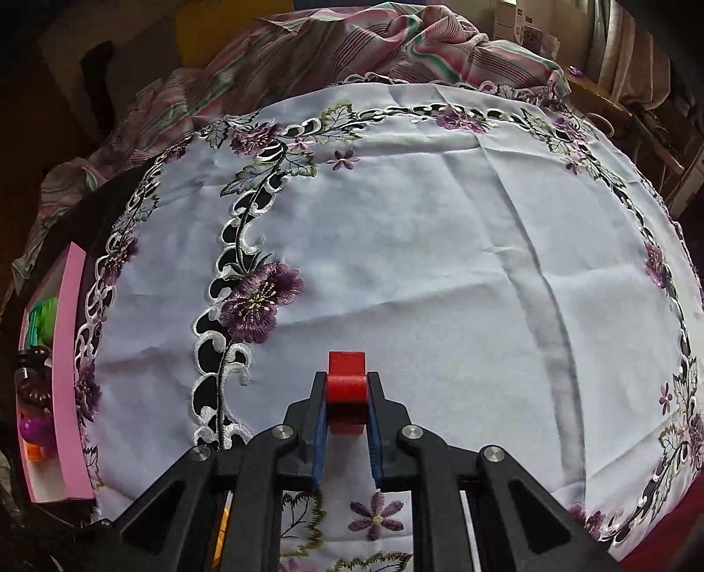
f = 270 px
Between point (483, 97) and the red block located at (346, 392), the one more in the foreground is the red block located at (346, 392).
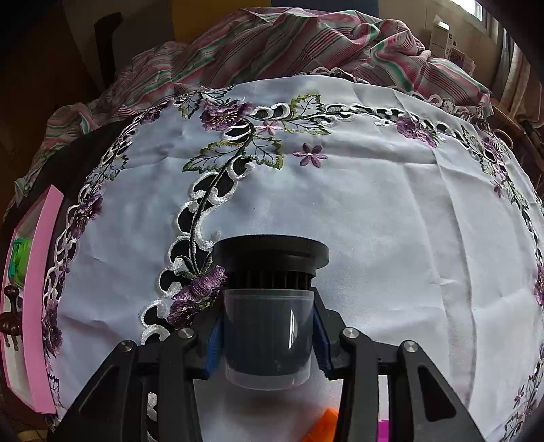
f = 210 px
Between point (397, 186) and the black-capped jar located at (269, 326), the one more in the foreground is the black-capped jar located at (269, 326).
